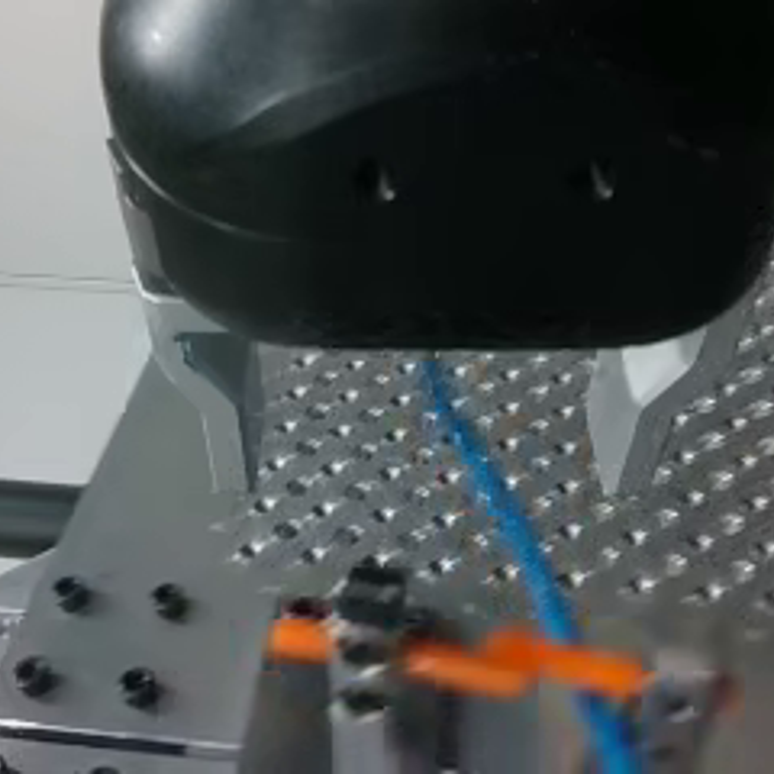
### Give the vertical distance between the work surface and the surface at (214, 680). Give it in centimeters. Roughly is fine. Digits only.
0

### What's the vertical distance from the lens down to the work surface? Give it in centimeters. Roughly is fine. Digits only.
23

